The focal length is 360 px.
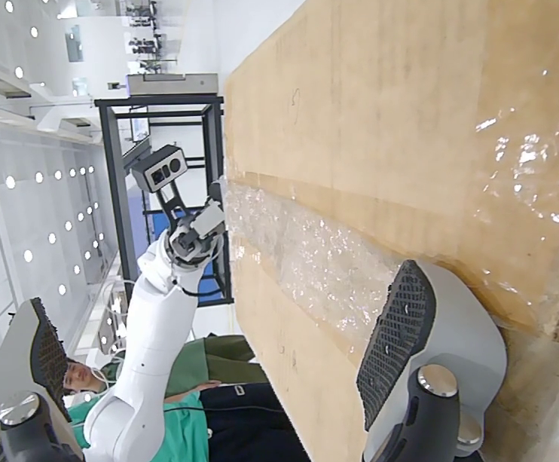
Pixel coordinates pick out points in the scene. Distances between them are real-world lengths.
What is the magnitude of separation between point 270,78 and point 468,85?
5.53 inches

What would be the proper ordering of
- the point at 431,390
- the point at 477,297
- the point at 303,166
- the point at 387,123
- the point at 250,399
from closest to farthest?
the point at 431,390 → the point at 477,297 → the point at 387,123 → the point at 303,166 → the point at 250,399

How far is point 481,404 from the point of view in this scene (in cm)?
7.8

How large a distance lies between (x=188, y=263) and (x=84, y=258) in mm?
6093

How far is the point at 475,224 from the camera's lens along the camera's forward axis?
9.0cm

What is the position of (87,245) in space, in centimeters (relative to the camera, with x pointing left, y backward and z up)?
(324.0, -581.9, -25.8)

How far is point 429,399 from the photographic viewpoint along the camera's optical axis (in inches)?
2.71

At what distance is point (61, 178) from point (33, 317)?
21.555 feet

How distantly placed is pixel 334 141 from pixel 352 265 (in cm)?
5.1

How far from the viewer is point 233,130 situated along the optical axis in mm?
305

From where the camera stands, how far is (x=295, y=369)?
221mm

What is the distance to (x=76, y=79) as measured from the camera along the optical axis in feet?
16.81

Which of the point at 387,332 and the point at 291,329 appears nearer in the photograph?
the point at 387,332

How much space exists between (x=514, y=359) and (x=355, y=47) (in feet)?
0.35

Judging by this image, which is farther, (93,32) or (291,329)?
(93,32)

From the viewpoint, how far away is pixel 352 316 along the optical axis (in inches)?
5.81

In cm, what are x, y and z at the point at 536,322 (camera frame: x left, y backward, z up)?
(-5.4, -7.6, -2.0)

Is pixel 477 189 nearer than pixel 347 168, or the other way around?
pixel 477 189

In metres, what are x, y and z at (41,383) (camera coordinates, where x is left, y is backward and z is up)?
(0.060, -0.082, -0.038)

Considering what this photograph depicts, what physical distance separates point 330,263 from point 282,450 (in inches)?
36.43

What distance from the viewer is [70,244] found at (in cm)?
549.8

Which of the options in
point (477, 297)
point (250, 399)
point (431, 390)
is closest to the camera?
point (431, 390)

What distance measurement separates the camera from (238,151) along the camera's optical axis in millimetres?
298
